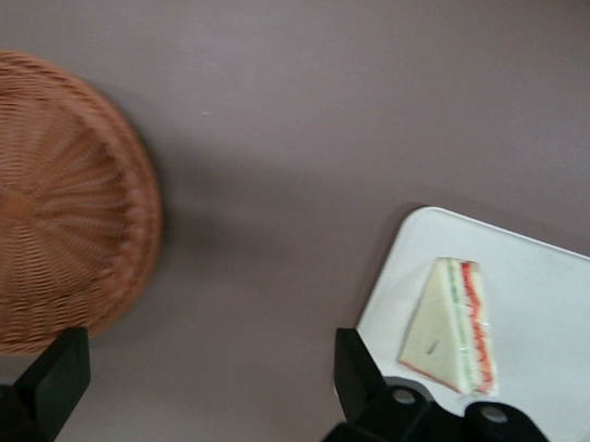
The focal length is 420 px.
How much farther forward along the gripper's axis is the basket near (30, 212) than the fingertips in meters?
0.27 meters

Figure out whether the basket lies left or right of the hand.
left

